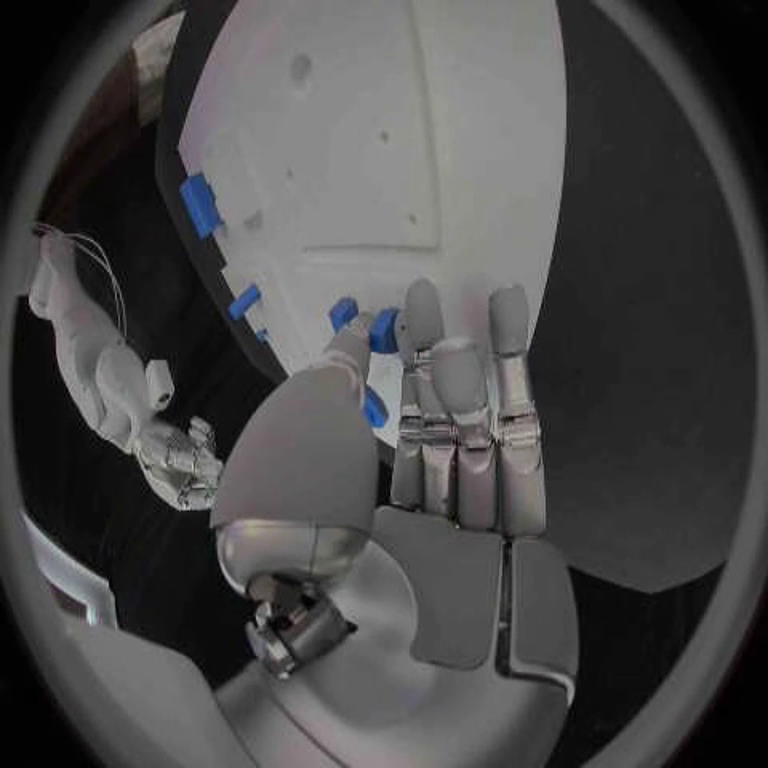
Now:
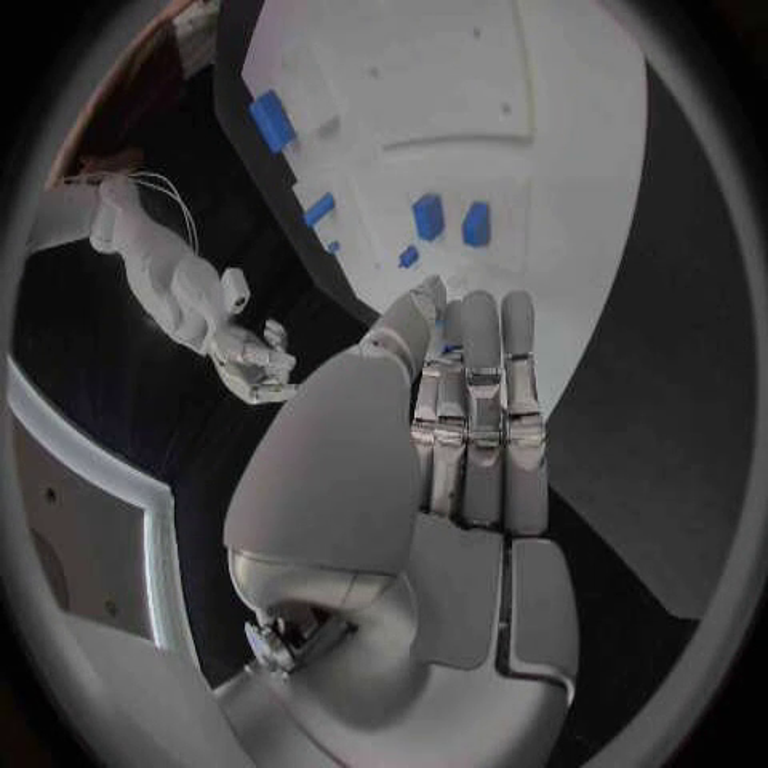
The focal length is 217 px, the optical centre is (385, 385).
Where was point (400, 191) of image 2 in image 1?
[320, 291]
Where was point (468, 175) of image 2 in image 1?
[381, 280]
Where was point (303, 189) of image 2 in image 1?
[232, 277]
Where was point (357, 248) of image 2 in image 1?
[285, 339]
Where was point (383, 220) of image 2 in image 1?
[306, 316]
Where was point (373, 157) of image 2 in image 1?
[294, 256]
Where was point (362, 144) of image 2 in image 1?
[284, 243]
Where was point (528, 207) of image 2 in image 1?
[441, 307]
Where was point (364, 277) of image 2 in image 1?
[293, 365]
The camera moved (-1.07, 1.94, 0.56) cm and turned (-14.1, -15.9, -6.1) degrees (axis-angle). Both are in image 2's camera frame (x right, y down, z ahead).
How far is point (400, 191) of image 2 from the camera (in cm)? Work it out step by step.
Same point in image 1: (320, 291)
Lens distortion: too large to triangulate
Depth by eye ≈ 14.0 cm
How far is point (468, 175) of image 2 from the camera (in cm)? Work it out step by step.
Same point in image 1: (381, 280)
Lens distortion: too large to triangulate
Depth by eye ≈ 9.2 cm
